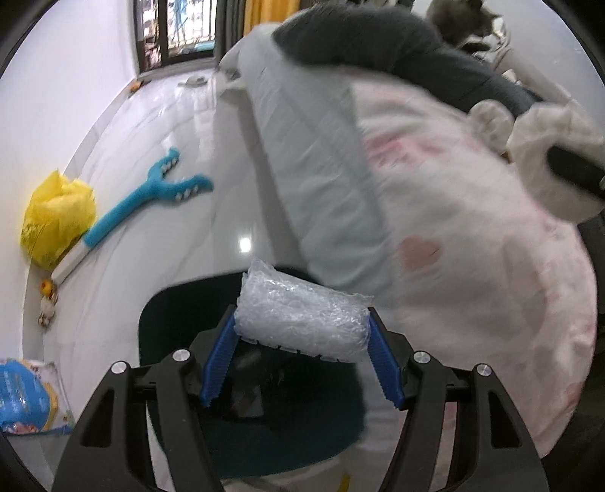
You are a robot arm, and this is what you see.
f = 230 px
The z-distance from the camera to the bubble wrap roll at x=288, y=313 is 3.9 inches.
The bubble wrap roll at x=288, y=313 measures 1.3 inches across.
